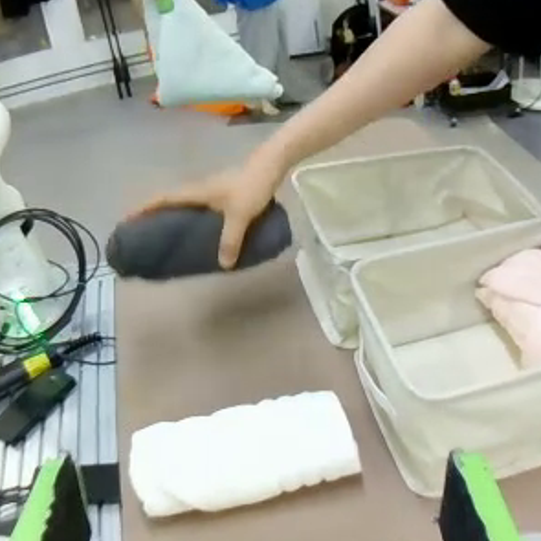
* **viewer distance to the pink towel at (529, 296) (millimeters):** 692
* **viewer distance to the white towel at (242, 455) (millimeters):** 604
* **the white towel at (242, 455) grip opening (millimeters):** 95
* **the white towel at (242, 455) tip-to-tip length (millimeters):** 212
